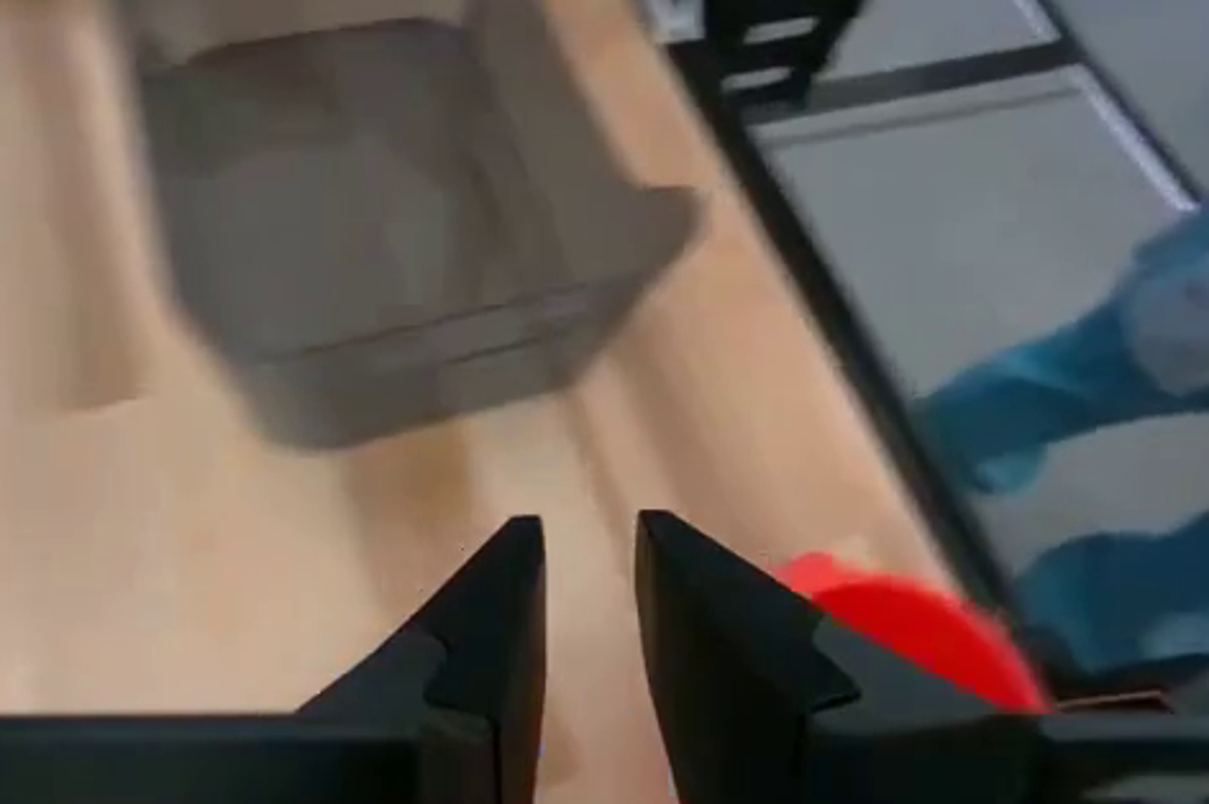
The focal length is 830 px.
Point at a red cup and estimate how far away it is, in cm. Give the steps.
Location: (900, 613)
Edge pixels: (794, 560), (1037, 682)
Size in pixels = sqrt((1037 - 794)^2 + (682 - 560)^2) = 272 px
Real size: about 6.6 cm
Distance from the camera = focal length * real size / size in pixels = 830 * 6.6 / 272 = 20.1 cm
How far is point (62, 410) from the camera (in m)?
0.256
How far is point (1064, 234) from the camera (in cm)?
145.5
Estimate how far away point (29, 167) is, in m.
0.290
